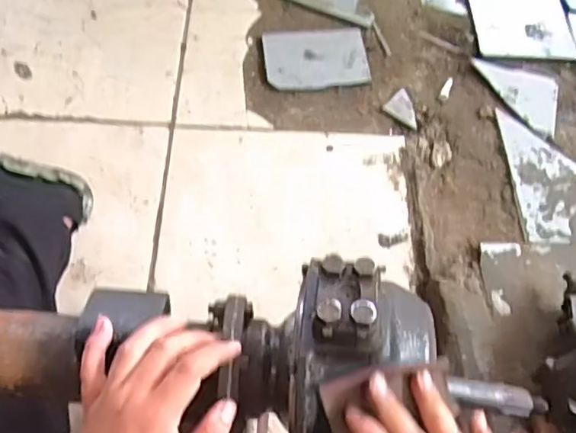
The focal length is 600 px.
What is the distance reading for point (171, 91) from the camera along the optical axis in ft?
3.467

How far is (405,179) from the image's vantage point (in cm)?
98.0

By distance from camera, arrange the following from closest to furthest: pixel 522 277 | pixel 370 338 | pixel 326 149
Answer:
pixel 370 338 < pixel 522 277 < pixel 326 149

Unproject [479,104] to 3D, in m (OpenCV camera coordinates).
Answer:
(0.338, -0.197, 1.065)

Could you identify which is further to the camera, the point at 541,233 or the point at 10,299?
the point at 541,233

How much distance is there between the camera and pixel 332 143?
40.01 inches

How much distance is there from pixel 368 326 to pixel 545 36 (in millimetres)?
914

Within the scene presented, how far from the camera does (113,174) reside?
3.189 ft

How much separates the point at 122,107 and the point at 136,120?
0.120ft

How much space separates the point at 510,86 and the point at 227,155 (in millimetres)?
518

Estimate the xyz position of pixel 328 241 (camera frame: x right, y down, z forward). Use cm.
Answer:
(6.3, 3.9, 93.8)

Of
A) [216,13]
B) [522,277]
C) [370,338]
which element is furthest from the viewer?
[216,13]

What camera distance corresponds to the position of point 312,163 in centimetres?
99.9

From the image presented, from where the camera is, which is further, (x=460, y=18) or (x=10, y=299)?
(x=460, y=18)

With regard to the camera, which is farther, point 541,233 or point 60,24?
point 60,24

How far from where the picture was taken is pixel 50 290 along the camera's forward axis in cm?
76.2

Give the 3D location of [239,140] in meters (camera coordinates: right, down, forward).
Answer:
(-0.081, -0.128, 1.014)

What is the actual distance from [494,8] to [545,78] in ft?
0.653

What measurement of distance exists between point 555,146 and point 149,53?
728 mm

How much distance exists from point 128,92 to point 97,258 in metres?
0.316

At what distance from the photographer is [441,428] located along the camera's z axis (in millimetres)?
434

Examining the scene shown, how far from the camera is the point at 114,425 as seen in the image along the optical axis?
0.431 meters

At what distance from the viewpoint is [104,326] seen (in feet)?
1.550
